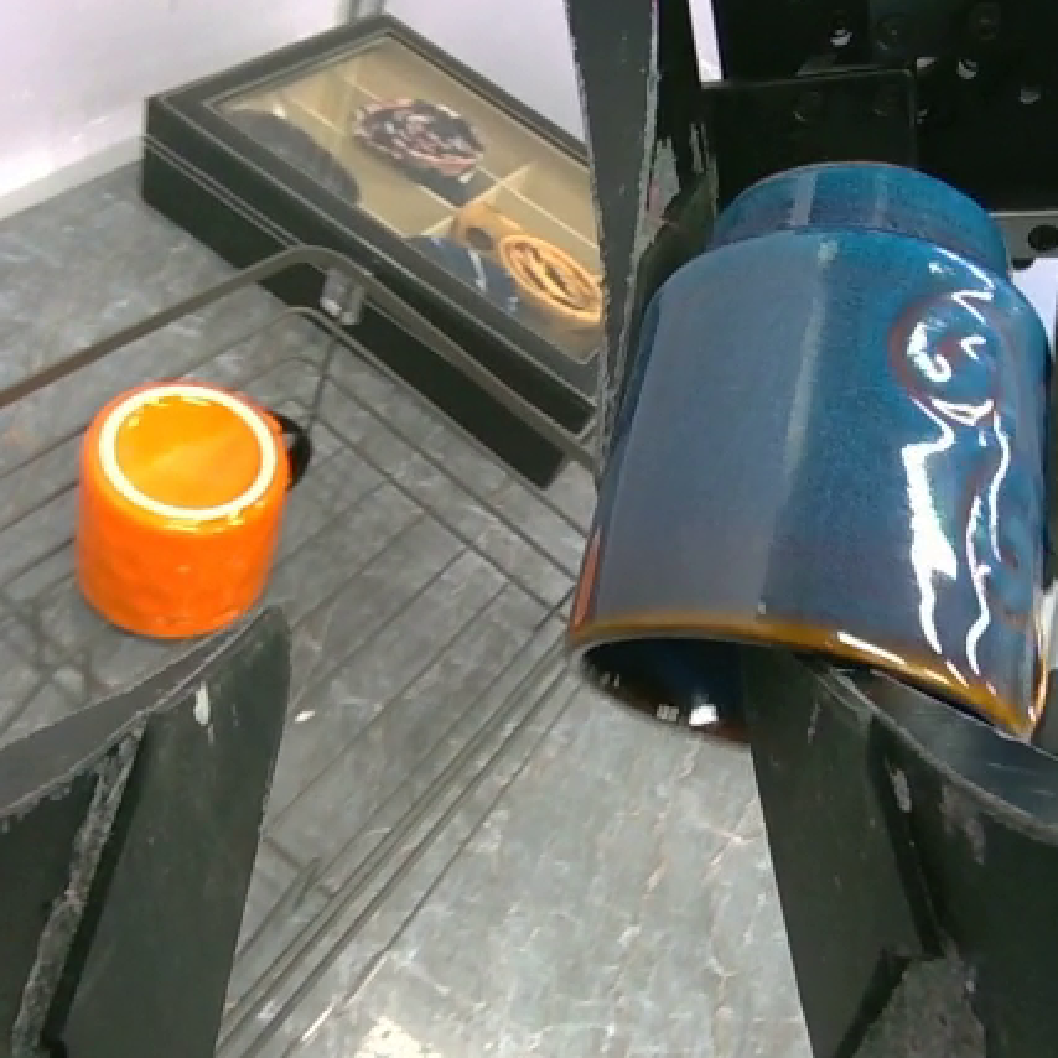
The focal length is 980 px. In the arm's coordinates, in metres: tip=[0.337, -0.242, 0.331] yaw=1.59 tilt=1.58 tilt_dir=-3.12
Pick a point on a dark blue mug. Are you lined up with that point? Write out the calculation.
Dark blue mug: at (821, 481)
Going straight down, the gripper lands at: (289, 1054)
Gap right in the image ≈ 0.027 m
Gap up in the image ≈ -0.002 m
Image right, in the arm's axes = (cos(yaw), sin(yaw)) = (cos(1.59), sin(1.59)) = (-0.019, 1.000)
Image up, in the arm's axes = (-sin(yaw), cos(yaw)) = (-1.000, -0.019)
Move = gap right × image right + gap up × image up = 0.027 × (-0.019, 1.000) + (-0.002) × (-1.000, -0.019) = (0.001, 0.027) m
Target = tip + move = (0.337, -0.242) + (0.001, 0.027) = (0.338, -0.215) m
Distance to move = √(0.001² + 0.027²) = 0.027 m
Lined up (within 0.02 m)? 0.027 ≥ 0.02, so no
